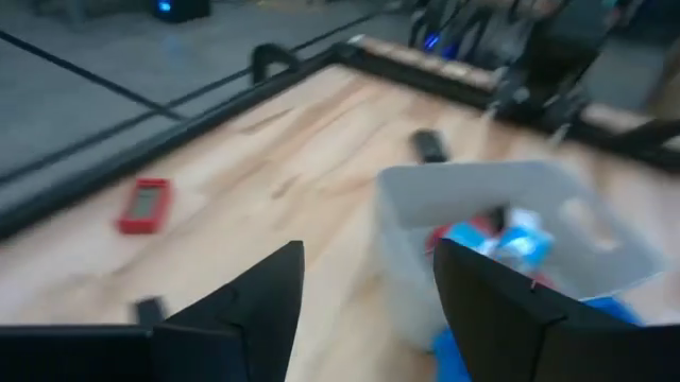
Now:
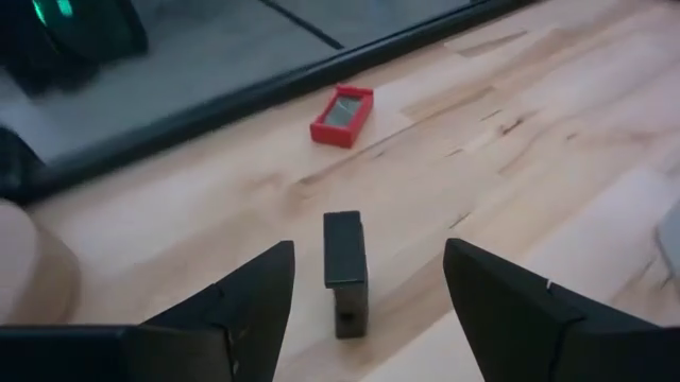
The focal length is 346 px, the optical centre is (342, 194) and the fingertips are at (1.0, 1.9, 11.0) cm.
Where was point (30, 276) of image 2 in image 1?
out of view
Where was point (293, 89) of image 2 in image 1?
[91, 187]
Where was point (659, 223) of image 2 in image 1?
[371, 241]
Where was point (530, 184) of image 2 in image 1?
[296, 232]
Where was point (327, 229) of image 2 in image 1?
[138, 315]
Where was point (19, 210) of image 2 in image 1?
out of view
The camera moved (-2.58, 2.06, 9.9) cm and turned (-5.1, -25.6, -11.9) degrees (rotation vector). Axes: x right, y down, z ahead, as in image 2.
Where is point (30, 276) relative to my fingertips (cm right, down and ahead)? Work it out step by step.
Same point in image 1: out of view, so can't triangulate
Estimated depth ≈ 17.5 cm
Right of the camera ≈ -16.0 cm
Down from the camera ≈ 4.2 cm
Offset = (right, down, depth) - fingertips = (-16.0, 4.2, 17.5) - (1.0, 1.9, 11.0) = (-17.0, 2.3, 6.5) cm
Between the fingers? no
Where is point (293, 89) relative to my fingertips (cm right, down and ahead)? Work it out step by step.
Same point in image 1: (91, 187)
Lens distortion: small
With the camera's turn undone = (91, 187) rotated by (5.1, 25.6, 11.9) degrees = (285, 131)
Disparity in y = 131 - 89 = 42 px
Pixels from centre = 131 - 194 = -63 px
Depth = (focal length · move down - pixels from centre · move ahead) / disparity = (346 · 2.06 - (-63) · 9.9) / 42 = (712.76 - (-623.7)) / 42 = 1336.46 / 42 = 31.8 cm
Right of the camera = (x - centre x) · depth / focal length = (293 - 342) · 31.8 / 346 = -4.5 cm
Down from the camera = (y - centre y) · depth / focal length = (89 - 194) · 31.8 / 346 = -9.7 cm
Offset = (right, down, depth) - fingertips = (-4.5, -9.7, 31.8) - (1.0, 1.9, 11.0) = (-5.5, -11.6, 20.8) cm
Between the fingers? no
